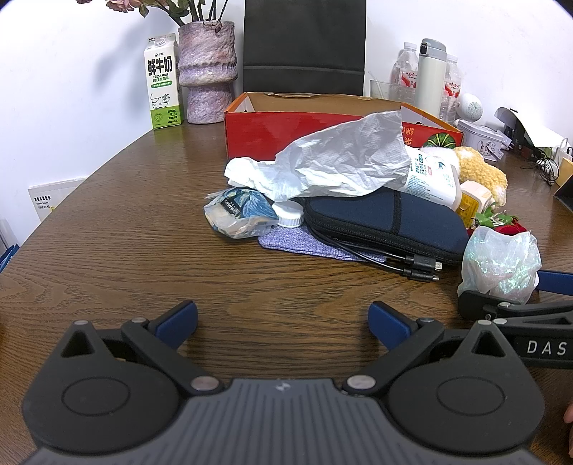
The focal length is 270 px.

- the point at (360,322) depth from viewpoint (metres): 0.15
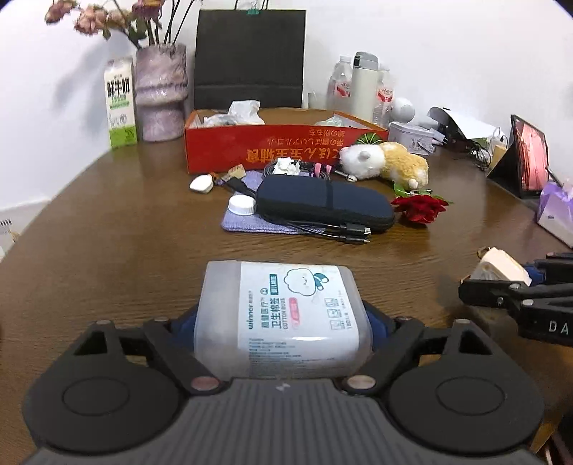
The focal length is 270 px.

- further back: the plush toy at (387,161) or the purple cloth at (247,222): plush toy
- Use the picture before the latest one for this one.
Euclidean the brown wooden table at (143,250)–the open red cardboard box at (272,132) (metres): 0.20
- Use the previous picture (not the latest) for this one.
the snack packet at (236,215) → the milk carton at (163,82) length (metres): 0.49
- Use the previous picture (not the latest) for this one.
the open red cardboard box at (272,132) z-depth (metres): 0.30
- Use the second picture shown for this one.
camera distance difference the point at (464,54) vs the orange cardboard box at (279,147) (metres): 0.24
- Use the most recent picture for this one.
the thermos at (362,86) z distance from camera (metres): 0.54
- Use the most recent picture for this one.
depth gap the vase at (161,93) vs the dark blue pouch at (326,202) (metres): 0.24
